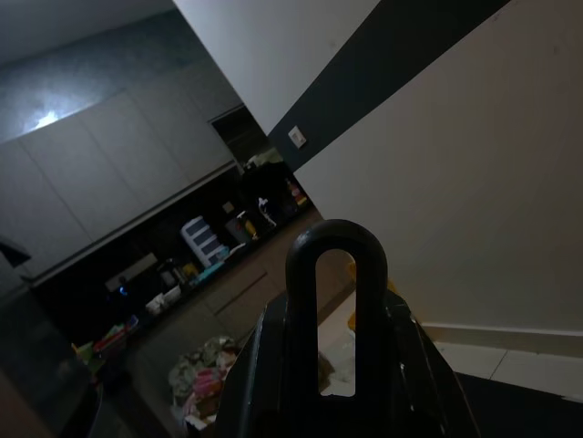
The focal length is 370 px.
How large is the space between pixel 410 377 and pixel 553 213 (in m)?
1.05

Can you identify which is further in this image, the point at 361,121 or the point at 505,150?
the point at 361,121

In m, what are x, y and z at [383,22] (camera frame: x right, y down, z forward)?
(0.223, -0.488, 0.920)

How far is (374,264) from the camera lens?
83 millimetres

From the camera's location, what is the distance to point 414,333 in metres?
0.08

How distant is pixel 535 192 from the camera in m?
0.91

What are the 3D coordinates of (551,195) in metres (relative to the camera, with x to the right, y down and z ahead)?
(0.628, -0.052, 0.891)

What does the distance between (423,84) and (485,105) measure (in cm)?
16.7

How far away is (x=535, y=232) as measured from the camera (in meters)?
0.97

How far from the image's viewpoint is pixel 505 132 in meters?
0.89

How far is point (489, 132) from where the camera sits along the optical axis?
0.92 metres

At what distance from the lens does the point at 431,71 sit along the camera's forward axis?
92.5 centimetres

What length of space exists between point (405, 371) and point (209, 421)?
1487mm

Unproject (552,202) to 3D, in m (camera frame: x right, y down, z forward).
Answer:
(0.634, -0.036, 0.896)

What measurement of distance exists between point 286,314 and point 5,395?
550mm

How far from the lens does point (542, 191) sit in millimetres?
901

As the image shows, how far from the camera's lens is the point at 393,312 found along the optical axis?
86 mm

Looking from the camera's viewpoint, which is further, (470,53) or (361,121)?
(361,121)

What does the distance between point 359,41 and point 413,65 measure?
0.552ft

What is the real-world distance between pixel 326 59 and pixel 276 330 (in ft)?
3.79
